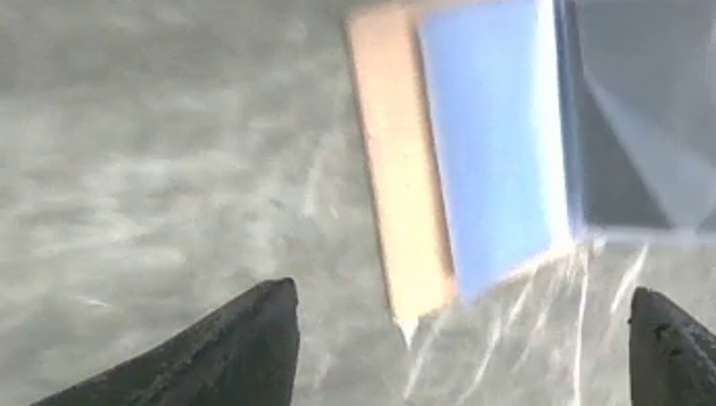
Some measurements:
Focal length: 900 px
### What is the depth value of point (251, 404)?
Its depth is about 12.3 cm.

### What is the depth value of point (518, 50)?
Its depth is about 29.2 cm.

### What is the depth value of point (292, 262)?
Its depth is about 28.4 cm.

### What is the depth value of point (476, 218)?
Its depth is about 29.8 cm.

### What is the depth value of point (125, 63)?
Its depth is about 24.6 cm.

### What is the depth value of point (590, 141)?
Its depth is about 30.6 cm.

